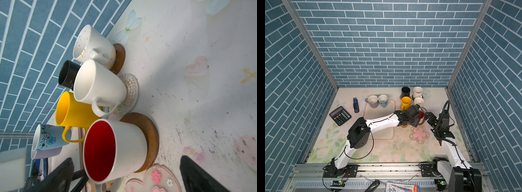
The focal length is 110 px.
In this wrist-cam shot, is the brown disc coaster @ 149,136 on the left or the right side of the fingers?

Right

Would moving the gripper 4 centimetres in its pointing direction leave it still before the brown disc coaster @ 149,136? Write 1 for yes and 0 for no.

1

